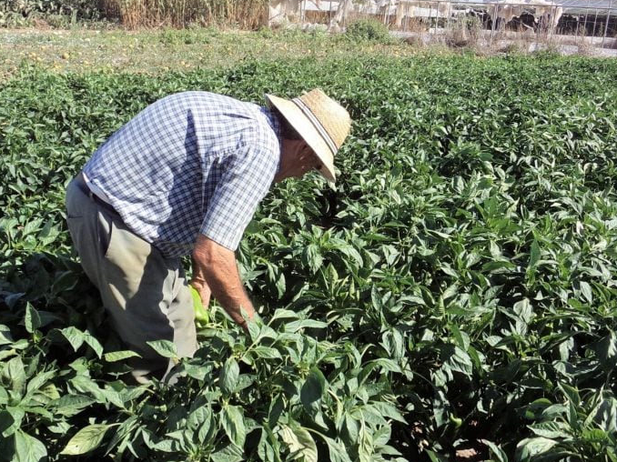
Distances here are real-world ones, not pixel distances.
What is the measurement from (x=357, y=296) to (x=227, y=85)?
543cm

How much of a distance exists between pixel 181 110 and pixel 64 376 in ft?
3.32

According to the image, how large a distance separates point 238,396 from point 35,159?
10.2 feet

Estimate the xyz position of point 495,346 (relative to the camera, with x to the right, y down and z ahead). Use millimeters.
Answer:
(679, 418, 2366)

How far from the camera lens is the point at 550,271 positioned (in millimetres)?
2694

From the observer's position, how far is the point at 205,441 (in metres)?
1.73

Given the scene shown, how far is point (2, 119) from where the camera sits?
16.8 ft

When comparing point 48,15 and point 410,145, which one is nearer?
point 410,145

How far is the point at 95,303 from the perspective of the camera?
248cm

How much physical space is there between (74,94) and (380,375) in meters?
5.40

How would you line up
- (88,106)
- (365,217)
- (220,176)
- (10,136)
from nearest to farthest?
(220,176)
(365,217)
(10,136)
(88,106)

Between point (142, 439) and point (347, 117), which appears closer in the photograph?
point (142, 439)

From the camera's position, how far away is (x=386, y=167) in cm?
434

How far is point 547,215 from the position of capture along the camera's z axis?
3.11m

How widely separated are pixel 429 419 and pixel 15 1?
2397cm

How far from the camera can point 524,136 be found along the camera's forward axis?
5.20 metres

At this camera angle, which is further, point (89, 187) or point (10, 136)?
point (10, 136)

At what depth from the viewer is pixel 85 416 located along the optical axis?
2325mm

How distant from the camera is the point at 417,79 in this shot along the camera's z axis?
8.61 metres

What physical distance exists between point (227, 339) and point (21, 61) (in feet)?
34.5

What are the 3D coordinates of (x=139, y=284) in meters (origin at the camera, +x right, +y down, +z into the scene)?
(-0.63, 0.20, 2.36)

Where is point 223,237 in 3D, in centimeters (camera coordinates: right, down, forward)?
(-29, 2, 213)

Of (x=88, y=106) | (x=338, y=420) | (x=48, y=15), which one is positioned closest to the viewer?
(x=338, y=420)
